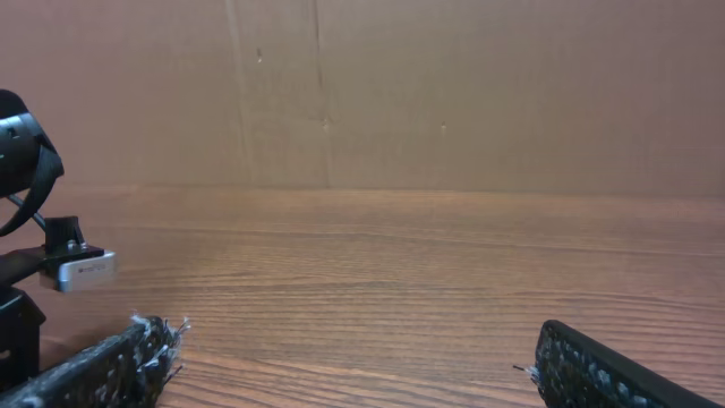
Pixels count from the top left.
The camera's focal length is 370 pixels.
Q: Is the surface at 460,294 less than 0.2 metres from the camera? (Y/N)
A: N
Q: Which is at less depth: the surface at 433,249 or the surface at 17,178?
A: surface at 17,178
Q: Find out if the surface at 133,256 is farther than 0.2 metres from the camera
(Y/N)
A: Y
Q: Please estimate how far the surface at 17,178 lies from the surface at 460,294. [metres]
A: 0.377
